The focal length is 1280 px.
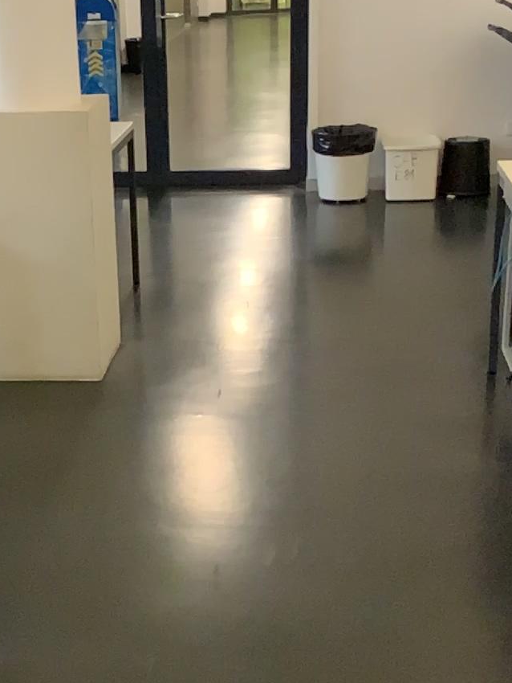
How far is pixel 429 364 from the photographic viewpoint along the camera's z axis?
4659 mm

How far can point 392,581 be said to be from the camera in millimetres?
3095

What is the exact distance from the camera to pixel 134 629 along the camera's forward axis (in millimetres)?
2880

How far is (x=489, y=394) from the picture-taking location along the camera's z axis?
4.24 meters

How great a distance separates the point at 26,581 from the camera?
3.10m

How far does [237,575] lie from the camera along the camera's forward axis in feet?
10.3

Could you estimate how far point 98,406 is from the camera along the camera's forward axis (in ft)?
14.0

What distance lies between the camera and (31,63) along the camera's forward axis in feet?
14.2
